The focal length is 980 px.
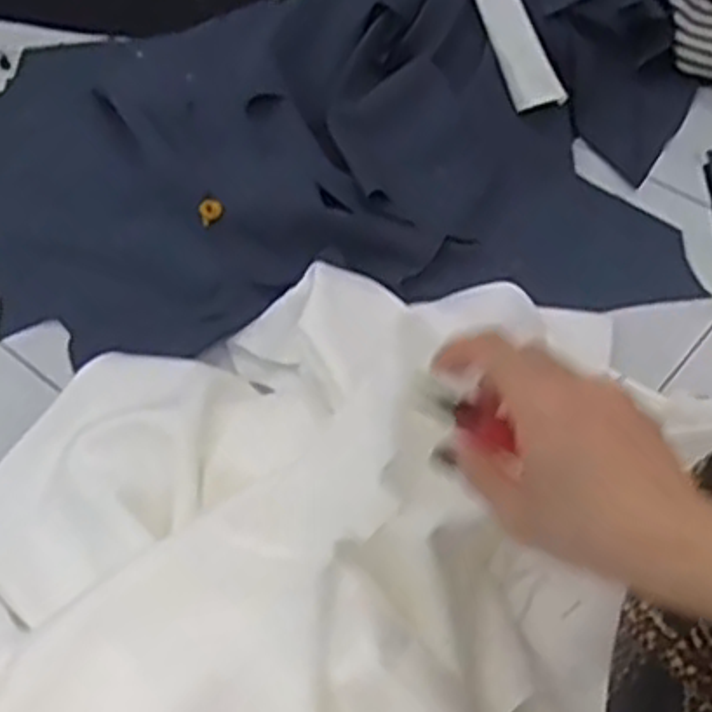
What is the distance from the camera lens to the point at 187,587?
0.487 meters

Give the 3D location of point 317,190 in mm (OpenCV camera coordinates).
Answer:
(-25, -111, 668)

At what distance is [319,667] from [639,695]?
0.485ft

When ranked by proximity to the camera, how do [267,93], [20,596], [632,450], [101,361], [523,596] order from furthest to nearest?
1. [267,93]
2. [101,361]
3. [20,596]
4. [523,596]
5. [632,450]

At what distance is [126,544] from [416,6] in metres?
0.444

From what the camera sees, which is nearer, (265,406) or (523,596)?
(523,596)

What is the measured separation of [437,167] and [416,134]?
0.028 m

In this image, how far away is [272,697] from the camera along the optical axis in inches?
17.88

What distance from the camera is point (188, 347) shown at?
671 mm

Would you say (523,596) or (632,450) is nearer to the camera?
(632,450)

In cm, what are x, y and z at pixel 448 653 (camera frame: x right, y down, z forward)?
(4.5, 14.5, 47.0)

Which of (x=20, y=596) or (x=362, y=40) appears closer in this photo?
(x=20, y=596)

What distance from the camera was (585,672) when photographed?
47.3 centimetres

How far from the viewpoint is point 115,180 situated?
2.459ft

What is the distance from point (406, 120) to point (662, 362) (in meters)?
0.252

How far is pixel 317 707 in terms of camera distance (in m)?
0.457

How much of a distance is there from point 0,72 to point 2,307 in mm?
256

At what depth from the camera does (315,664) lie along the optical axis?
46.0 centimetres

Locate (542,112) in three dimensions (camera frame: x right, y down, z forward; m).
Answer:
(0.138, -0.180, 0.729)

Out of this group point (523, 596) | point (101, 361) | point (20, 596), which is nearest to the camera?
point (523, 596)

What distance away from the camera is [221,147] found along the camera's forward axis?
27.66 inches

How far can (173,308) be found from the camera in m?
0.684

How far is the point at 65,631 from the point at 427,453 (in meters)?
0.203
